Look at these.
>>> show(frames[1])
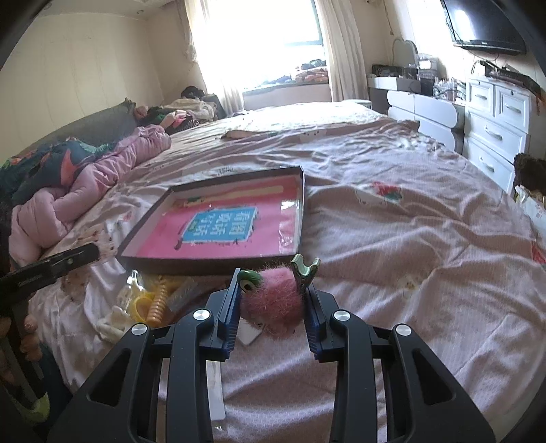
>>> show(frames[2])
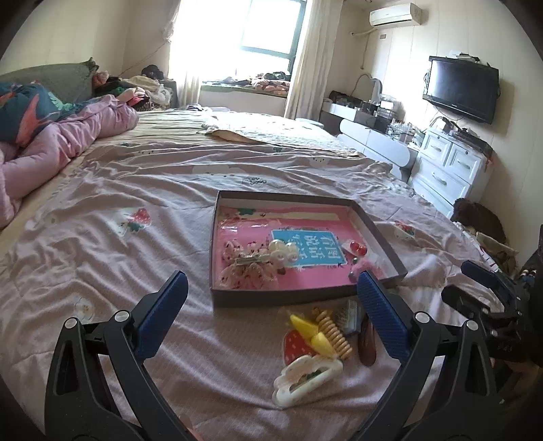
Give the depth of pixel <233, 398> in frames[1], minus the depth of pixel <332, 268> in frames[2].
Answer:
-0.20 m
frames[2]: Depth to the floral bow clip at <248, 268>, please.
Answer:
0.27 m
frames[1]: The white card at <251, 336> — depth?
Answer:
0.18 m
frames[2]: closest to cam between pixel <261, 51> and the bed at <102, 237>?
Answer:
the bed at <102, 237>
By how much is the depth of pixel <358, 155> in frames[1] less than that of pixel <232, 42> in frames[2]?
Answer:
1.79 m
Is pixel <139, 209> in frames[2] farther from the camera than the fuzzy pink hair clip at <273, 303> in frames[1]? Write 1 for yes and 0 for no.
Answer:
1
